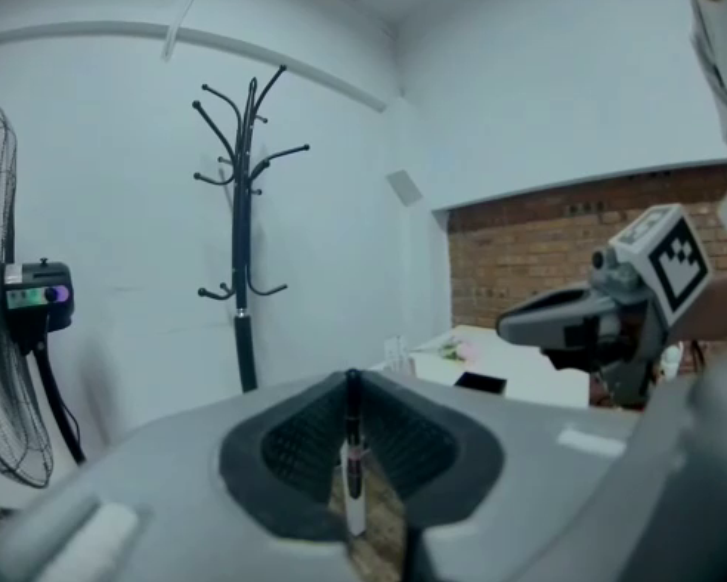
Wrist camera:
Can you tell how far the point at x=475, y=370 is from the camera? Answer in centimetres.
Around 65.6 centimetres.
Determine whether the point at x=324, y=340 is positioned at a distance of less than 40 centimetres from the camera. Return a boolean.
False
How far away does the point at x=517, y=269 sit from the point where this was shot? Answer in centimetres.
104.1 centimetres.
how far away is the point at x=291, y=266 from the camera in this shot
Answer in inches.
Maybe 34.0 inches.
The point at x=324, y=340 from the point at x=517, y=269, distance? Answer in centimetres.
I'd say 103.3 centimetres.
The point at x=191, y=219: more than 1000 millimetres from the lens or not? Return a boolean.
False
